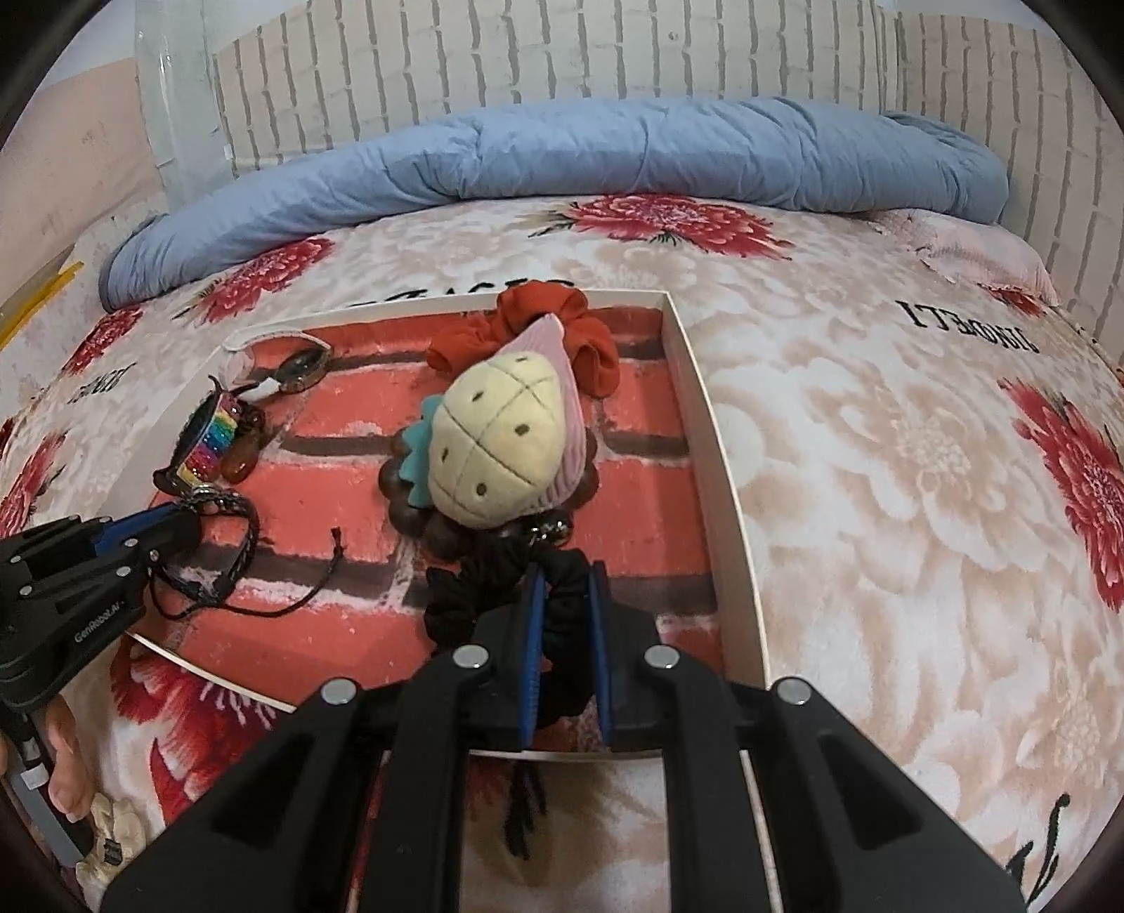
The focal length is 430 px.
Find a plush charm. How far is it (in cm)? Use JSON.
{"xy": [497, 445], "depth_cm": 12.8}
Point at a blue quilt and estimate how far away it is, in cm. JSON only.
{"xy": [786, 153], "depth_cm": 46.3}
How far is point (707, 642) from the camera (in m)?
0.135
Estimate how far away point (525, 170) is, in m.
0.516
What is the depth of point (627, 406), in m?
0.220
